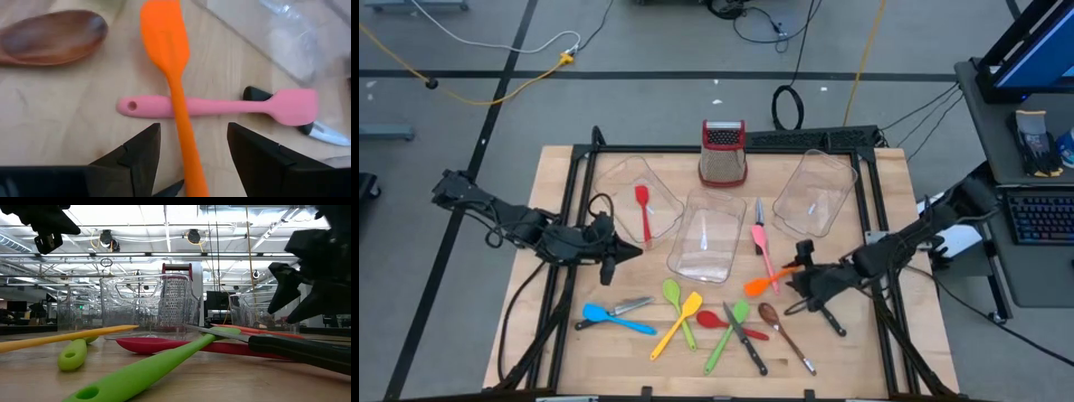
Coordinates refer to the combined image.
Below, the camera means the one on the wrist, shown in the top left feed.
the pink spatula at [220, 105] left-right relation to gripper	Right
lateral and vertical fingertip move to the brown spoon at [52, 37]	Left by 3.8 inches, up by 2.1 inches
tool tip to the pink spatula at [220, 105] along axis	2.0 inches
end effector approach distance the brown spoon at [52, 37]	1.2 inches
